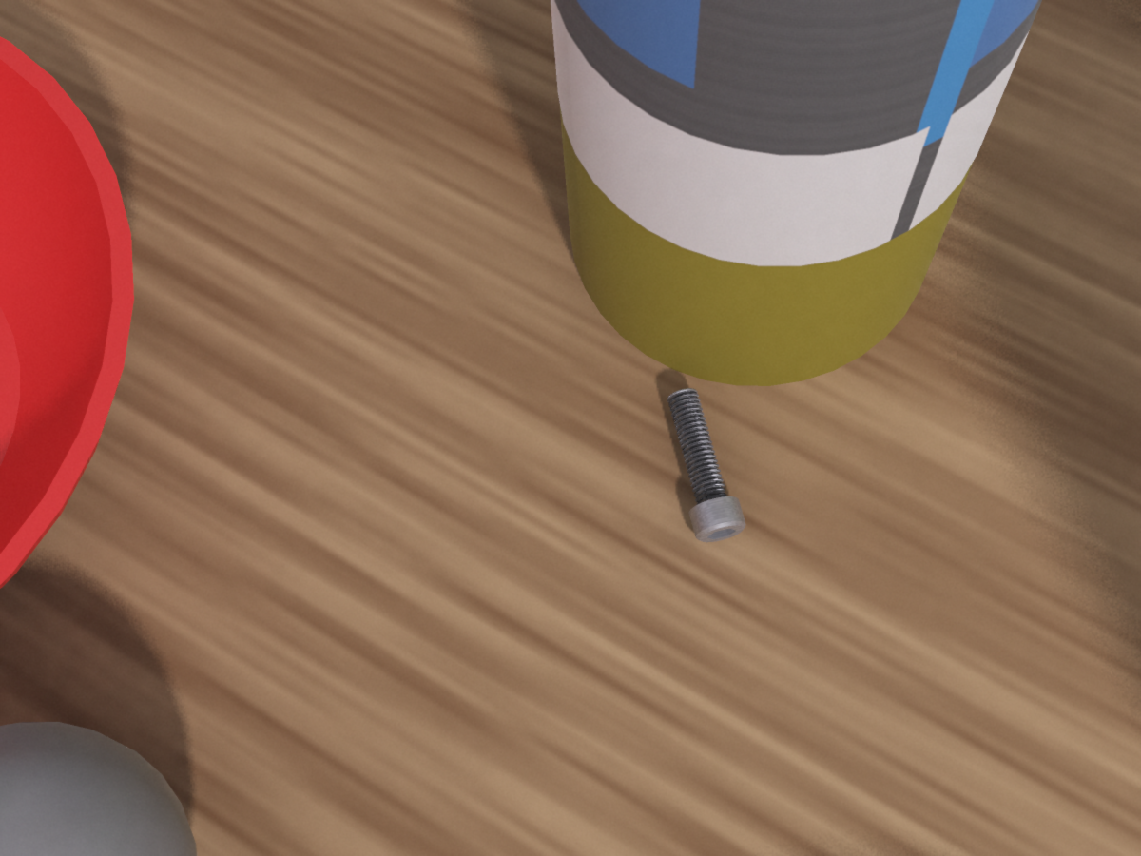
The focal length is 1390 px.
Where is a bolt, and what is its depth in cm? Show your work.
Location: (704, 472)
Opposite edges: (681, 389), (723, 539)
Apparent size = √((723 - 681)² + (539 - 389)²) = 156 px
Physical size ≈ 2.4 cm
Distance from the camera = focal length · physical size / apparent size = 1390 · 2.4 / 156 = 21.4 cm
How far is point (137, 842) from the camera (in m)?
0.166
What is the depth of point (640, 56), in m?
0.153
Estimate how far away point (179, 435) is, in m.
0.221
